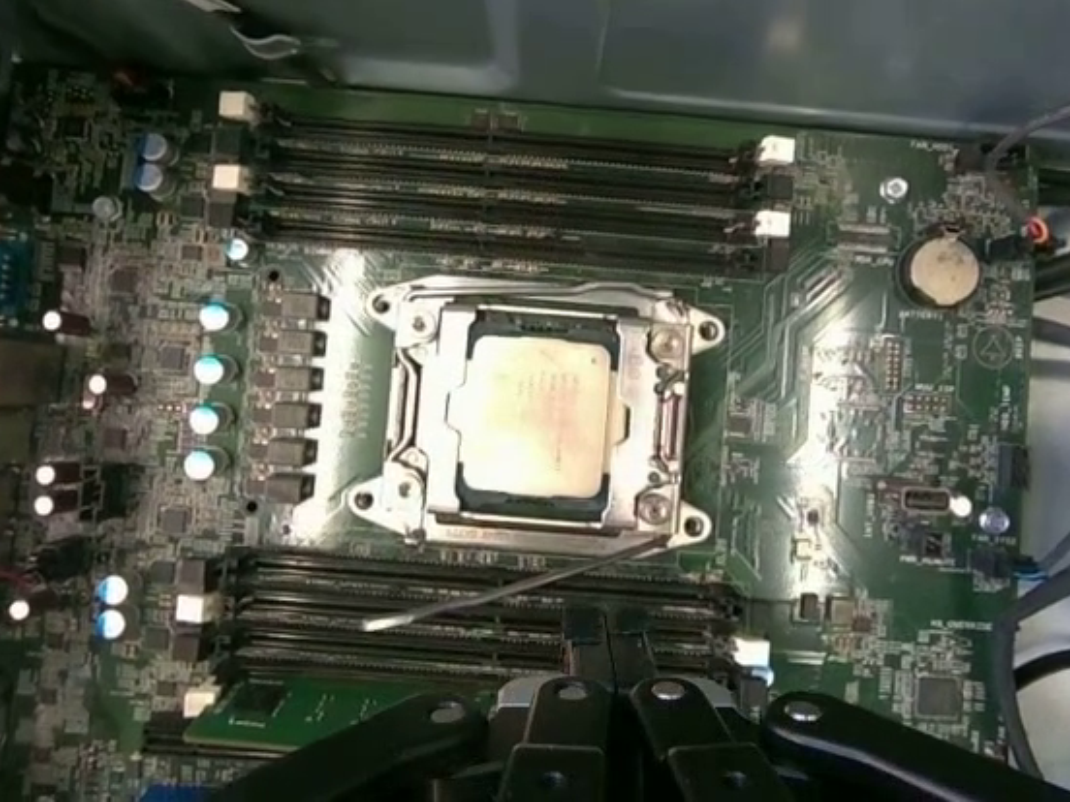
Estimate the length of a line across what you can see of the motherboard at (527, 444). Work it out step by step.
Actual size ≈ 28.4 cm
Opposite edges: (31, 433), (1027, 456)
Size in the image = √((1027 - 31)² + (456 - 433)²) = 996 px
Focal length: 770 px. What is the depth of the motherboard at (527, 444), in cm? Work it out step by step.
Distance = focal length · actual size / size in the image = 770 · 28.4 / 996 = 22.0 cm
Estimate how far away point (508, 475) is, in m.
0.211
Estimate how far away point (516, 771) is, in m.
0.090
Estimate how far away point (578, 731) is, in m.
0.102
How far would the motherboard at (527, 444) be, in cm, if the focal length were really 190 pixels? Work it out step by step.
Distance = focal length · actual size / size in the image = 190 · 28.4 / 996 = 5.4 cm
